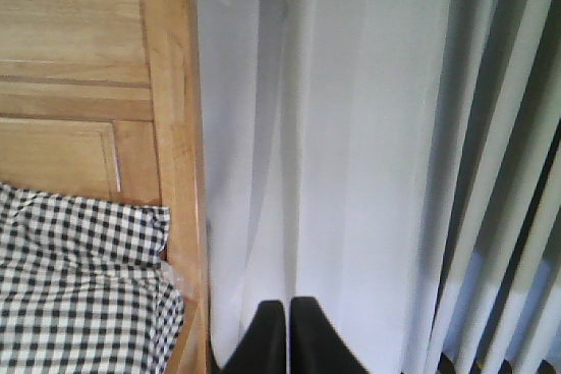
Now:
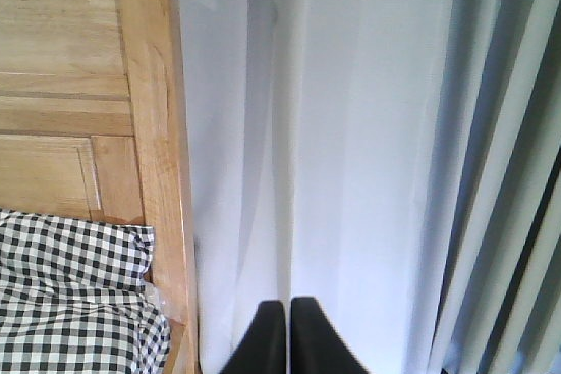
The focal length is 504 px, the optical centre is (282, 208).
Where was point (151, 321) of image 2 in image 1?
[167, 295]
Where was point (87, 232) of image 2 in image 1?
[107, 212]
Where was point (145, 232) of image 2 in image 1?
[161, 213]
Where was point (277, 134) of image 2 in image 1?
[286, 122]
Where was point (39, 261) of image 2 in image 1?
[63, 237]
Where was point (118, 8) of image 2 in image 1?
[142, 1]
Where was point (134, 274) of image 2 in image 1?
[151, 252]
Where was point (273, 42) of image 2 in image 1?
[283, 35]
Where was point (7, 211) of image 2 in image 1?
[34, 191]
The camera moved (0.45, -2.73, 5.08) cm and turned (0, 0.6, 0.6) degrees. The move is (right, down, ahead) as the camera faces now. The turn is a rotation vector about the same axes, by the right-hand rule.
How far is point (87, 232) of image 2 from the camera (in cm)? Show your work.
Match in image 1: (107, 212)
Lens distortion: small
Corrected for the turn = (107, 212) rotated by (0, -0.6, -0.6) degrees = (101, 214)
Disparity in y = 214 − 232 = -18 px
Pixels from centre = 214 − 208 = 6 px
Depth = (focal length × move down − pixels from centre × move ahead) / disparity = (504 × (-2.73) − 6 × 5.08) / (-18) = (-1375.92 − 30.48) / (-18) = -1406.4 / (-18) = 78.1 cm
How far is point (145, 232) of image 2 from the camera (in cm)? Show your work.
Match in image 1: (161, 213)
Lens distortion: small
Corrected for the turn = (161, 213) rotated by (0, -0.6, -0.6) degrees = (155, 214)
Disparity in y = 214 − 232 = -18 px
Pixels from centre = 214 − 208 = 6 px
Depth = (focal length × move down − pixels from centre × move ahead) / disparity = (504 × (-2.73) − 6 × 5.08) / (-18) = (-1375.92 − 30.48) / (-18) = -1406.4 / (-18) = 78.1 cm
